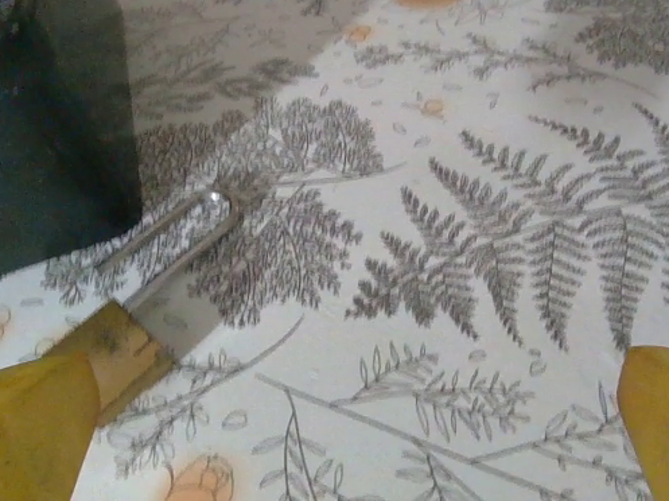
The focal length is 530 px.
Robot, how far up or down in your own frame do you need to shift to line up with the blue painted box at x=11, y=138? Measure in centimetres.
up 2.0
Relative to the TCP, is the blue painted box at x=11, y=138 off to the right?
no
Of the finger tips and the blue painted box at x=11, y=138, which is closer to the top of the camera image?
the blue painted box at x=11, y=138
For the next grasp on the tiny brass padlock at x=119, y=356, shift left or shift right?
left
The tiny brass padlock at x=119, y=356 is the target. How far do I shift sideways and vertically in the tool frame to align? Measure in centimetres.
left 6.7, then down 3.8
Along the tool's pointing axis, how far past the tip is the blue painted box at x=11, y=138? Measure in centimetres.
6.9
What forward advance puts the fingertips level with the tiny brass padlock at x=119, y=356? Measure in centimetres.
4.5
